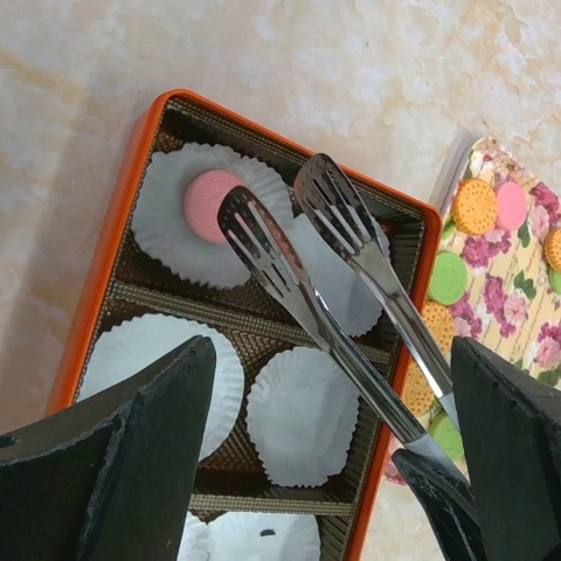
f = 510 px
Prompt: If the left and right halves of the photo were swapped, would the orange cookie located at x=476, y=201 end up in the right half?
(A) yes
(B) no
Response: B

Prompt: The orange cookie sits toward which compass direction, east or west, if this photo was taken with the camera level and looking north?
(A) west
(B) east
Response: B

